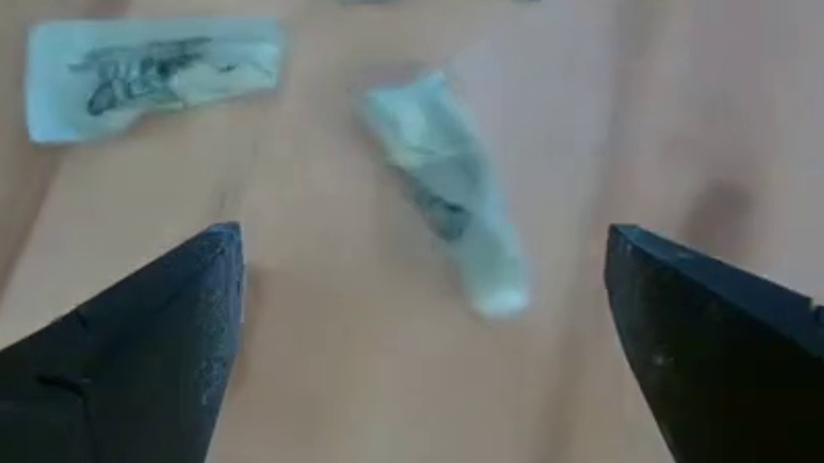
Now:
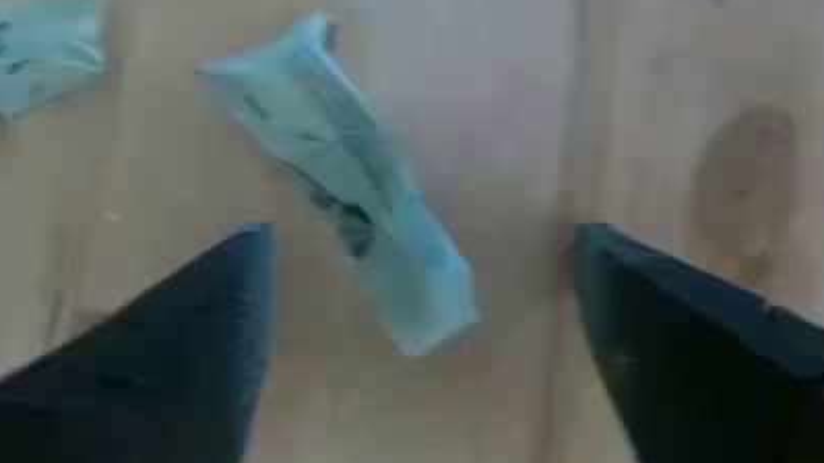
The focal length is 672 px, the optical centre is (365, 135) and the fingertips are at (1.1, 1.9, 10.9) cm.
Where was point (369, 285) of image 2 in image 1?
[455, 262]
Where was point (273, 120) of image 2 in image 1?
[403, 138]
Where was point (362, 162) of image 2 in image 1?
[461, 174]
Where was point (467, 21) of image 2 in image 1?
[537, 92]
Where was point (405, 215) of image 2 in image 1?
[489, 215]
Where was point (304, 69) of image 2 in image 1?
[435, 105]
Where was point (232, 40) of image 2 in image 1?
[370, 79]
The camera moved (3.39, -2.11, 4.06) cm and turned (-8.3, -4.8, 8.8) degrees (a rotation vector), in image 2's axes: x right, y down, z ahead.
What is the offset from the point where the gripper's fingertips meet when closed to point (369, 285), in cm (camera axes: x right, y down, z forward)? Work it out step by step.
Same point in image 1: (455, 262)
Lens distortion: small
Without the rotation = (455, 262) rotated by (8.3, 4.8, -8.8) degrees = (522, 145)
Disparity in x = 522 - 369 = 153 px
Pixels from centre = 522 - 365 = 157 px
Depth = (focal length * move right - pixels from centre * move ahead) / disparity = (672 * 3.39 - 157 * 4.06) / 153 = (2278.08 - 637.42) / 153 = 1640.66 / 153 = 10.7 cm
Right of the camera = (x - centre x) * depth / focal length = (369 - 365) * 10.7 / 672 = 0.1 cm
Down from the camera = (y - centre y) * depth / focal length = (285 - 135) * 10.7 / 672 = 2.4 cm
Offset = (right, down, depth) - fingertips = (0.1, 2.4, 10.7) - (1.1, 1.9, 10.9) = (-1.0, 0.5, -0.2) cm
Would closing now pinch that exact spot? yes
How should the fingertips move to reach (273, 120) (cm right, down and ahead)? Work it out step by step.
Same point in image 1: (403, 138)
Lens distortion: small
Without the rotation = (403, 138) rotated by (8.3, 4.8, -8.8) degrees = (453, 30)
Disparity in x = 453 - 273 = 180 px
Pixels from centre = 453 - 365 = 88 px
Depth = (focal length * move right - pixels from centre * move ahead) / disparity = (672 * 3.39 - 88 * 4.06) / 180 = (2278.08 - 357.28) / 180 = 1920.8 / 180 = 10.7 cm
Right of the camera = (x - centre x) * depth / focal length = (273 - 365) * 10.7 / 672 = -1.5 cm
Down from the camera = (y - centre y) * depth / focal length = (120 - 135) * 10.7 / 672 = -0.2 cm
Offset = (right, down, depth) - fingertips = (-1.5, -0.2, 10.7) - (1.1, 1.9, 10.9) = (-2.6, -2.1, -0.2) cm
Would closing now pinch that exact spot? no
